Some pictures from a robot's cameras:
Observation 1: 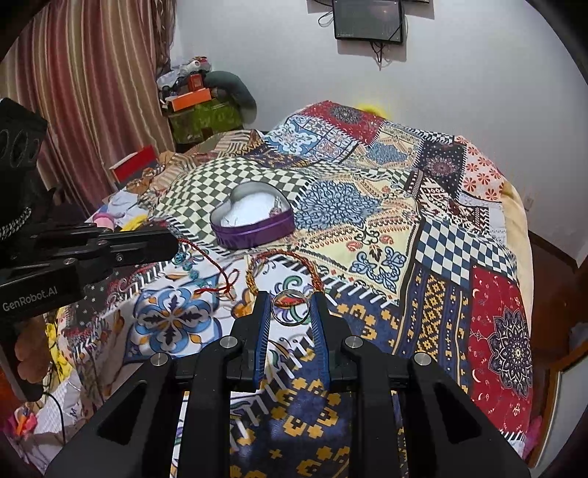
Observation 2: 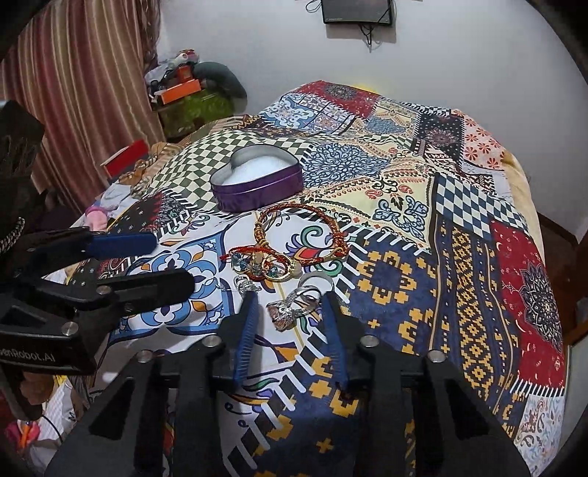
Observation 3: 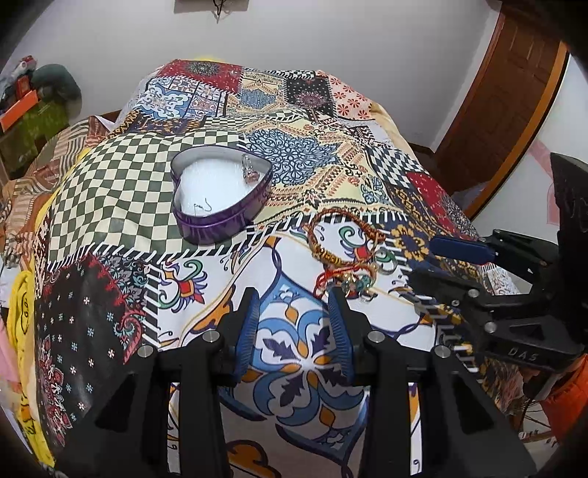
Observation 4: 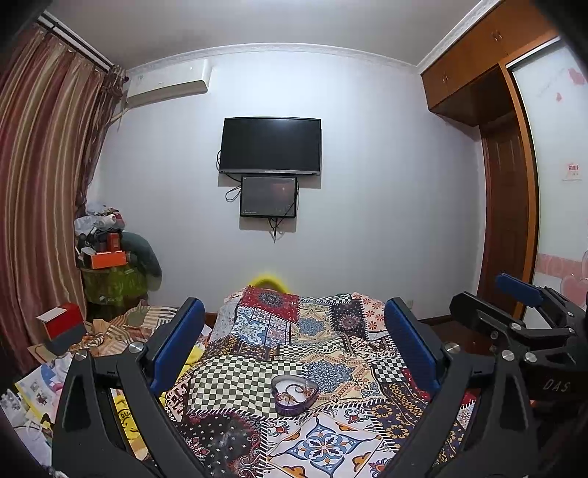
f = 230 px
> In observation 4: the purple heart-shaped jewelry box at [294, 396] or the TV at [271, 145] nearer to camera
purple heart-shaped jewelry box
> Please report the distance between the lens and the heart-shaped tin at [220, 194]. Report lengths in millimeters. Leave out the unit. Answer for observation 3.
189
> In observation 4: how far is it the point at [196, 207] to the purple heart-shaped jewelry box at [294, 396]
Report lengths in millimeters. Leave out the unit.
1533
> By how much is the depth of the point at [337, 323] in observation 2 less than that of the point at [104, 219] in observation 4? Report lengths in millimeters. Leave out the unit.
1163
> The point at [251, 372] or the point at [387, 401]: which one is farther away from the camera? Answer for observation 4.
point at [251, 372]
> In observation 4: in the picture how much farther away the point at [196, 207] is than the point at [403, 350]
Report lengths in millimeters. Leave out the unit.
1508
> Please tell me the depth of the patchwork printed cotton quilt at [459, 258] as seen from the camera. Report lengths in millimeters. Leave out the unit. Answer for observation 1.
225
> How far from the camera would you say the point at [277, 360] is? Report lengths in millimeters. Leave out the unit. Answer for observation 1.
141
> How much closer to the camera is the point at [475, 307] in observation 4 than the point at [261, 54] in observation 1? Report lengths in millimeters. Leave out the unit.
1104
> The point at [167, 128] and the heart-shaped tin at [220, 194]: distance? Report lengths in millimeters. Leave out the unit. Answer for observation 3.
202
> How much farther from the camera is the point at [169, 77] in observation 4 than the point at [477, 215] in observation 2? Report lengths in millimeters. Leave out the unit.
1160
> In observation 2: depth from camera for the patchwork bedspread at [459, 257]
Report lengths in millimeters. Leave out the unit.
163
